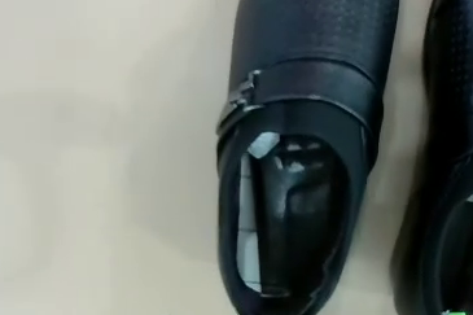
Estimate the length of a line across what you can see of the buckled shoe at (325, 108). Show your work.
Physical size ≈ 7.3 cm
Endpoints: (228, 94), (381, 117)
Size in the image = √((381 − 228)² + (117 − 94)²) = 155 px
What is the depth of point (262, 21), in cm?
22.8
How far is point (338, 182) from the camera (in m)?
0.248
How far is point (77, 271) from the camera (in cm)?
32.3
